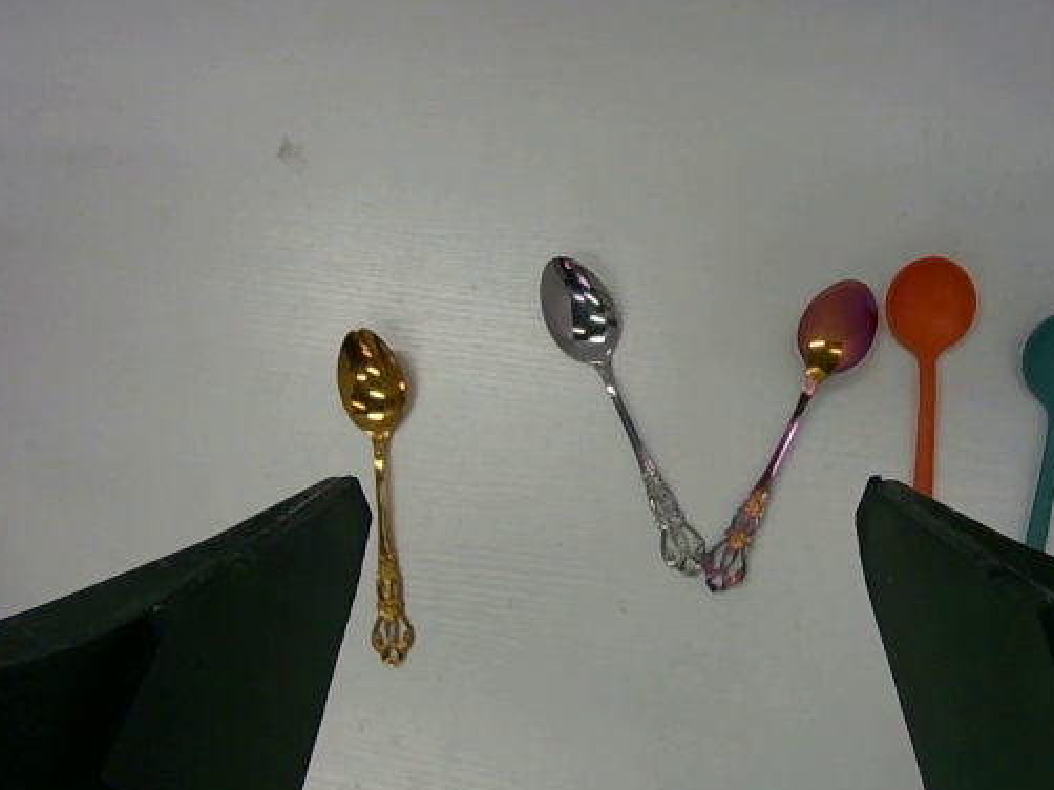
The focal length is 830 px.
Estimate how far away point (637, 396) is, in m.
0.404
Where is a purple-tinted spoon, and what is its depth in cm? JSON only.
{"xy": [838, 322], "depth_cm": 38.3}
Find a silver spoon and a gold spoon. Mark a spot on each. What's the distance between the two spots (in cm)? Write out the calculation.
Silver spoon: at (582, 326), depth ≈ 39.8 cm
Gold spoon: at (372, 385), depth ≈ 40.3 cm
Gap across the image ≈ 10.6 cm
Depth gap = 40.3 − 39.8 = 0.5 cm
Straight-line distance = √(gap across the image² + depth gap²) = √(10.6² + 0.5²) = 10.6 cm
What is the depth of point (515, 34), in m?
0.449
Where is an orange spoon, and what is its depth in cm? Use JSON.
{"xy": [933, 295], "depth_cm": 38.1}
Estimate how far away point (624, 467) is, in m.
0.399
